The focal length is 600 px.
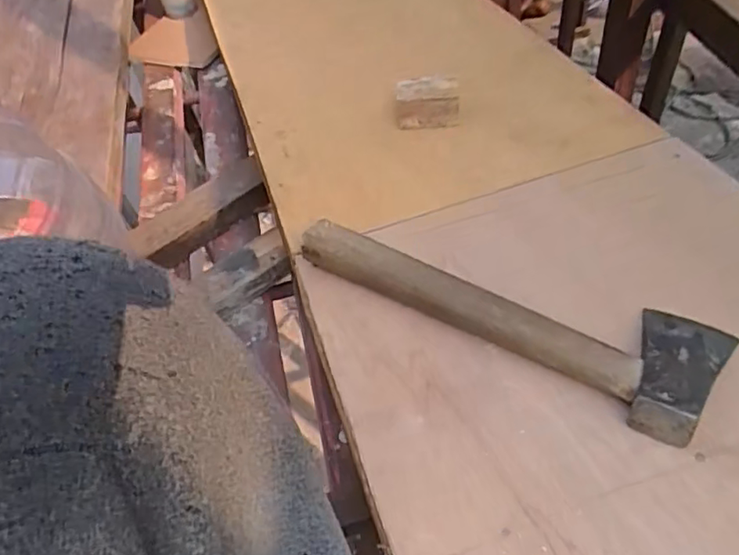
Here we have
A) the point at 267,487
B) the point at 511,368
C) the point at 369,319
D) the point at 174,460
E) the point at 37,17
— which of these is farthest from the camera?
the point at 37,17

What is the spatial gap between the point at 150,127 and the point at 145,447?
0.967 meters

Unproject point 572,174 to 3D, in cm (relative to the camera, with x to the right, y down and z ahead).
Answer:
(20.1, -10.2, 59.2)

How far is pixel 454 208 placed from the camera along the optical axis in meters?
0.583

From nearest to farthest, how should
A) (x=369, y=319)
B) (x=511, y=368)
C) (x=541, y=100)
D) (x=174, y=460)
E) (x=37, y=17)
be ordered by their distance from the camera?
(x=174, y=460) < (x=511, y=368) < (x=369, y=319) < (x=541, y=100) < (x=37, y=17)

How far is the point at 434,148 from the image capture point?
65.1 cm

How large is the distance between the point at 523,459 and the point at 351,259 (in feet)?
0.695

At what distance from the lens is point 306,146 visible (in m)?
0.670

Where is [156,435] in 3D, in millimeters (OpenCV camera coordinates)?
(-57, 42, 161)

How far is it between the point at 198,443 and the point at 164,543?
3.9 centimetres

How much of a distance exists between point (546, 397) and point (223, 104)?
833 millimetres

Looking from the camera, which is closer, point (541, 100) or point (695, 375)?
point (695, 375)

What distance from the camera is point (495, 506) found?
0.376 meters

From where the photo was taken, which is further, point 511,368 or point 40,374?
point 511,368

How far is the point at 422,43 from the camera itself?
1.016 m

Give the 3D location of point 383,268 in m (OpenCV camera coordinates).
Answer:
(0.012, -0.007, 0.493)

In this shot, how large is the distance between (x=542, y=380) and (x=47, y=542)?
0.350 meters

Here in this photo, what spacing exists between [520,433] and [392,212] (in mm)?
254

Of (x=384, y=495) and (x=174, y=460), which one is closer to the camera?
(x=174, y=460)

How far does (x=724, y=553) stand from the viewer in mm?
340

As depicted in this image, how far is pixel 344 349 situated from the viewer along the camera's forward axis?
473 millimetres

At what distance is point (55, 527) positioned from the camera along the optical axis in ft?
0.480

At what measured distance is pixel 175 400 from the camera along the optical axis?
167 millimetres
